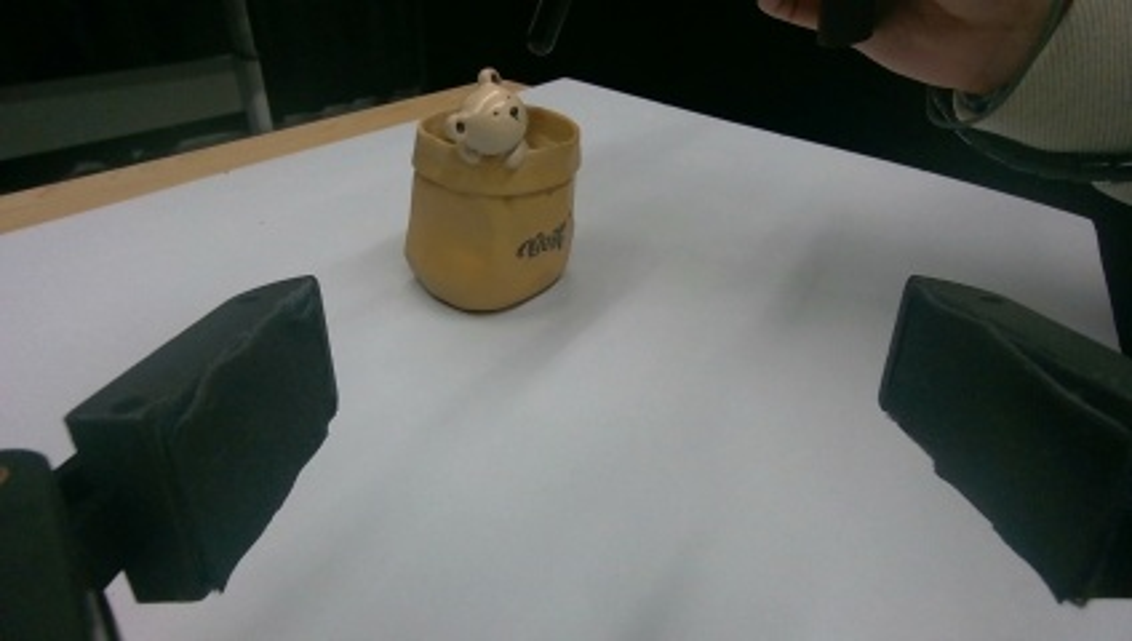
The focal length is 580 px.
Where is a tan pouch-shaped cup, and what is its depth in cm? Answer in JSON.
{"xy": [492, 223], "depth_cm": 25.4}
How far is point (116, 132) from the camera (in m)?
1.454
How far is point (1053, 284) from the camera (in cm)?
36.3
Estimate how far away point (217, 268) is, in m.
0.294
